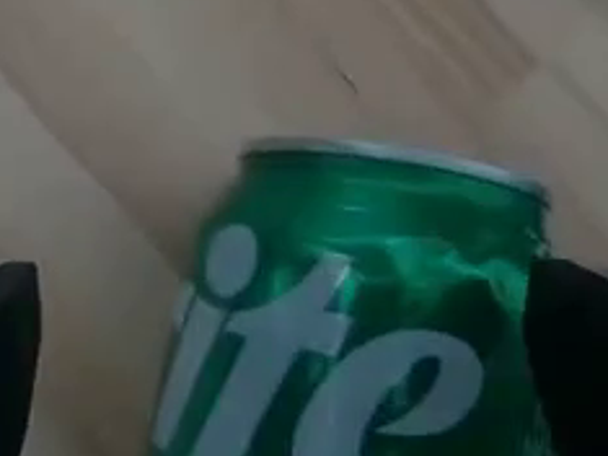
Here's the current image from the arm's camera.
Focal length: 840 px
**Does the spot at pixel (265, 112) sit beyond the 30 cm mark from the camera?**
No.

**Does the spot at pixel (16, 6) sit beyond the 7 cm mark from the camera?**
Yes.

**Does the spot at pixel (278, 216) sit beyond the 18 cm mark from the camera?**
No.

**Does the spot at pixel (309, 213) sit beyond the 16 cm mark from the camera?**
No.

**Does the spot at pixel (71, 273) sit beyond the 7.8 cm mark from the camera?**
Yes.

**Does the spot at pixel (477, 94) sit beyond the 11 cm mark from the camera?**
Yes.

